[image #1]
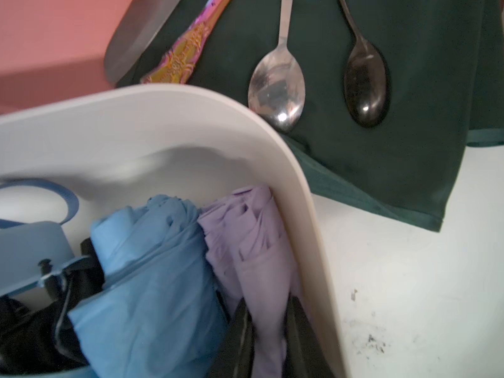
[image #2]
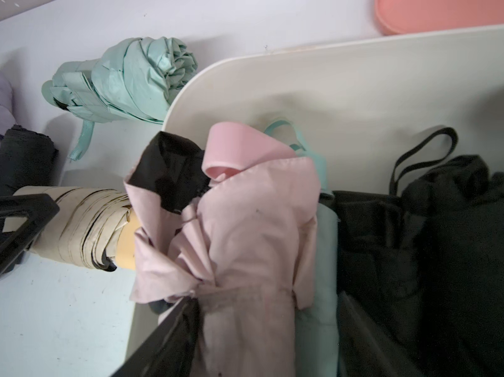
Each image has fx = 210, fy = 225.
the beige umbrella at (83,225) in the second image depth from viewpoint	20.2 centimetres.
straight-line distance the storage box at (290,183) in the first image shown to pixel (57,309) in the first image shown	10.8 centimetres.
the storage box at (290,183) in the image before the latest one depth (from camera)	8.2 centimetres.
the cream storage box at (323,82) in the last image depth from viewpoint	14.1 centimetres.
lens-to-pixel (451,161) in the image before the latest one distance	13.8 centimetres.
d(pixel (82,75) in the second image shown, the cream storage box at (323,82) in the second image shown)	20.6 centimetres.
